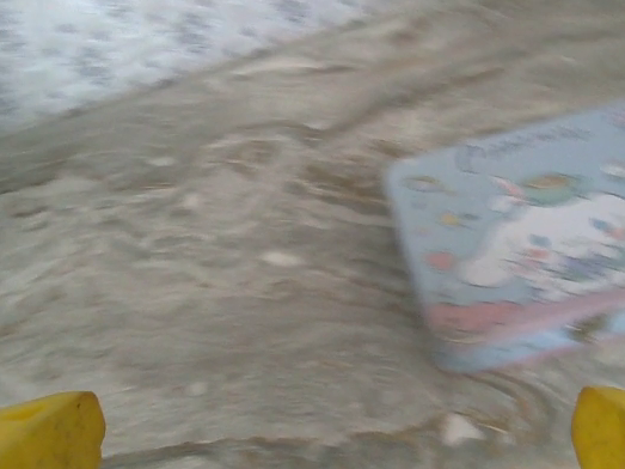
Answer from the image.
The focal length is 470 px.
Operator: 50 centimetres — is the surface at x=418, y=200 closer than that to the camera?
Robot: Yep
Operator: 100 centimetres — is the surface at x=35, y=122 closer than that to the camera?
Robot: Yep
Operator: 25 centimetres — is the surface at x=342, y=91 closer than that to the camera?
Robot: Nope
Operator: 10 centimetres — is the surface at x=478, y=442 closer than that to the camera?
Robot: Nope
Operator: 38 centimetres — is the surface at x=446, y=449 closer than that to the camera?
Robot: Yep
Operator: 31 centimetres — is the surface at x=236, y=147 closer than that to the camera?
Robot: Nope
